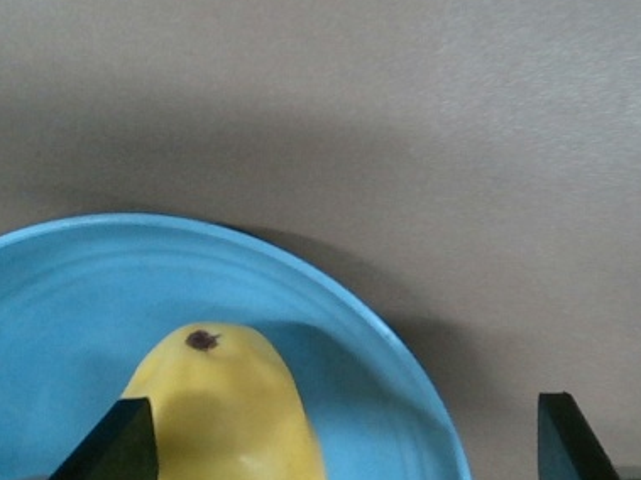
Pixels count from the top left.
Q1. From the camera's view, to reach the blue plate at (0, 311), which way must the potato at (234, 462) travel horizontally?
A1. left

Q2. If the robot picked up the potato at (234, 462), which way would it have to carry it in the image to reach the blue plate at (0, 311), down or up?
A2. up

